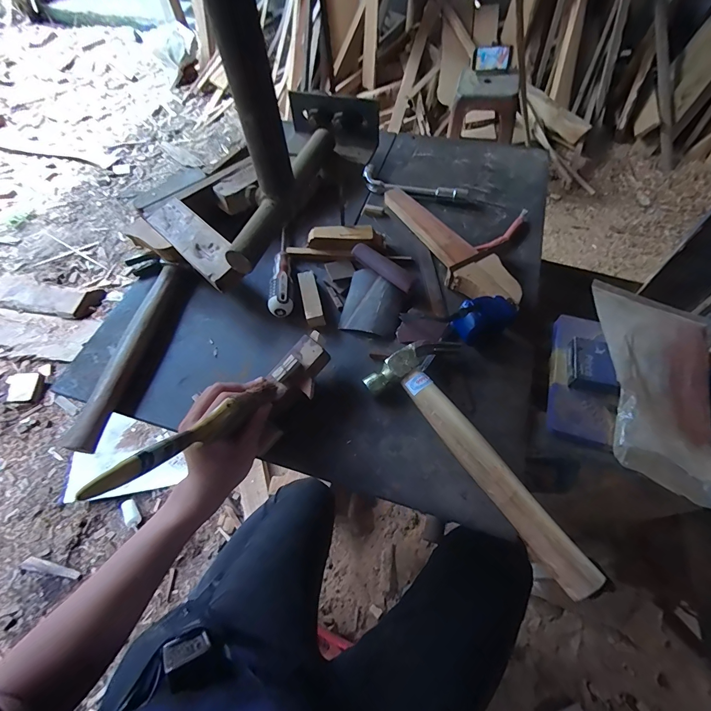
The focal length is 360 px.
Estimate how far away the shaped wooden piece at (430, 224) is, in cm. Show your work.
Edges: (383, 194), (467, 263)
Physical size ≈ 17.1 cm
Size in pixels = √((467 - 383)² + (263 - 194)²) = 109 px
Depth = focal length × physical size / size in pixels = 360 × 17.1 / 109 = 56.5 cm
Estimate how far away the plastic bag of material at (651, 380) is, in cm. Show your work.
Edges: (595, 281), (710, 507)
Physical size ≈ 27.4 cm
Size in pixels = √((710 - 595)² + (507 - 281)²) = 254 px
Depth = focal length × physical size / size in pixels = 360 × 27.4 / 254 = 38.8 cm
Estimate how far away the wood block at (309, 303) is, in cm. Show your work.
Edges: (305, 271), (317, 327)
Physical size ≈ 8.0 cm
Size in pixels = √((317 - 305)² + (327 - 271)²) = 57 px
Depth = focal length × physical size / size in pixels = 360 × 8.0 / 57 = 50.5 cm
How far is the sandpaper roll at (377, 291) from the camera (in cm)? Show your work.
Edges: (364, 243), (346, 330)
Physical size ≈ 12.2 cm
Size in pixels = √((364 - 346)² + (330 - 243)²) = 89 px
Depth = focal length × physical size / size in pixels = 360 × 12.2 / 89 = 49.3 cm
